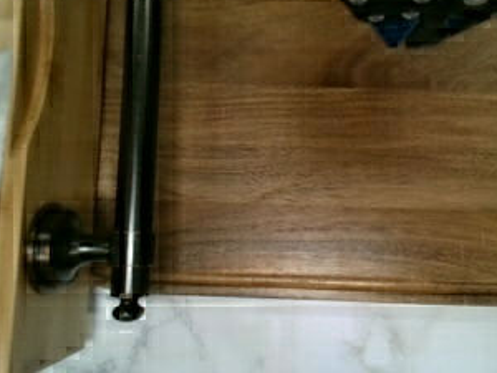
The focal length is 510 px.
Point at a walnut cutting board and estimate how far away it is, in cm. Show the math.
Pixel: (381, 174)
Edge pixels: (378, 301), (386, 51)
Size in the image = √((386 - 378)² + (301 - 51)²) = 250 px
Physical size ≈ 17.9 cm
Distance from the camera = focal length × physical size / size in the image = 510 × 17.9 / 250 = 36.5 cm
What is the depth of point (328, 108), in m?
0.369
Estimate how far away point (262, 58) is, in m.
0.375
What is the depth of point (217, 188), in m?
0.364
